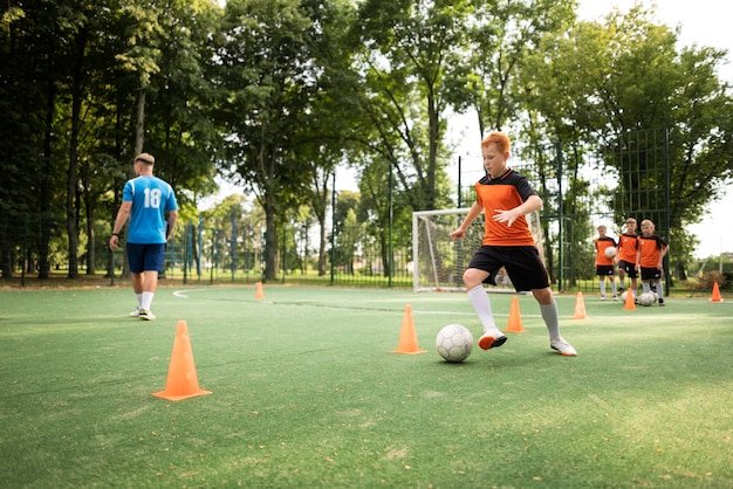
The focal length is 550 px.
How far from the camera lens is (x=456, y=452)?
2.42 m

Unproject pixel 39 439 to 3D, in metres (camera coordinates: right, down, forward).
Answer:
(-1.55, 0.92, 2.61)

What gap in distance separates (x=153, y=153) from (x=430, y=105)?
1425 centimetres

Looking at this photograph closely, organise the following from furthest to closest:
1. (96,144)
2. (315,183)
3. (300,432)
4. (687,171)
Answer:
(315,183), (96,144), (687,171), (300,432)

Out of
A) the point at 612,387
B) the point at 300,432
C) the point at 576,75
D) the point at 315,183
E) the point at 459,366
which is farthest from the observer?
the point at 315,183

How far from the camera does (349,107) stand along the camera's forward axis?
91.4 ft

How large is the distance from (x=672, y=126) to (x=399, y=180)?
1333cm

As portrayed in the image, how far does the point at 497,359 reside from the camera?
4.89 m

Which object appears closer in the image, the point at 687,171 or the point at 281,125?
the point at 687,171

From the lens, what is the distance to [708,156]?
20656 millimetres

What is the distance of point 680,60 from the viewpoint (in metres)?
23.1

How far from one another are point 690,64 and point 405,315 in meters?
23.1

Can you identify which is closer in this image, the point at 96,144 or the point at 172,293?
the point at 172,293

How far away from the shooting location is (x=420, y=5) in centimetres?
2739

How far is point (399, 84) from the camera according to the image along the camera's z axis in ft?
98.0

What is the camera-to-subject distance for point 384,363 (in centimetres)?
469

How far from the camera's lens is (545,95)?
84.9 feet

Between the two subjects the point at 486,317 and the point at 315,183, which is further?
the point at 315,183

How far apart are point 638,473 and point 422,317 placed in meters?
6.94

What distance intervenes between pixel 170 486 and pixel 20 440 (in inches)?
41.0

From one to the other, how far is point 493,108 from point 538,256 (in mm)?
27169

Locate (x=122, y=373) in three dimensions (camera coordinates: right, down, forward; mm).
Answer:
(-1875, 994, 4230)

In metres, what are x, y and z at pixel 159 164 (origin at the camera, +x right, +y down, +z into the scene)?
(-9.86, -3.83, 26.28)
